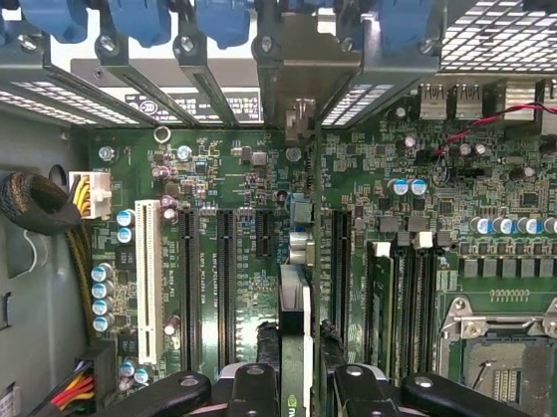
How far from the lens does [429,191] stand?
213 mm

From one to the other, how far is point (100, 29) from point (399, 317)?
19.4 centimetres

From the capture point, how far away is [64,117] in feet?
0.57

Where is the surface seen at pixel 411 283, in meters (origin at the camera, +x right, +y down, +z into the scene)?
(0.072, 0.041, 0.214)

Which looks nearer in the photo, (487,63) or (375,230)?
(487,63)

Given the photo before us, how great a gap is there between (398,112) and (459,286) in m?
0.10

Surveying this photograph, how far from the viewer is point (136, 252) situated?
0.21 meters

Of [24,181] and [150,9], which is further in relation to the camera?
[24,181]

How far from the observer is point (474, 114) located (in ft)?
0.64

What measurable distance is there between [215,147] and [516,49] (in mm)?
140

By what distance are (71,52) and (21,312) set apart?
4.74 inches

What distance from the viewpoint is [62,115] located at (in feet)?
0.55

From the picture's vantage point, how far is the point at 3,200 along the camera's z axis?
146 mm

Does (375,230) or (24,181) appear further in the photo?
(375,230)

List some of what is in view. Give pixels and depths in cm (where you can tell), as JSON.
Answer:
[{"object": "motherboard", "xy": [513, 171], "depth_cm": 21.0}, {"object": "gpu", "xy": [294, 320]}]

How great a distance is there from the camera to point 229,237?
211 millimetres

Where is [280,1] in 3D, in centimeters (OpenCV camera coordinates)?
(0.1, -5.1, 9.7)

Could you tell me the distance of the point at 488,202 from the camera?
21.4 cm
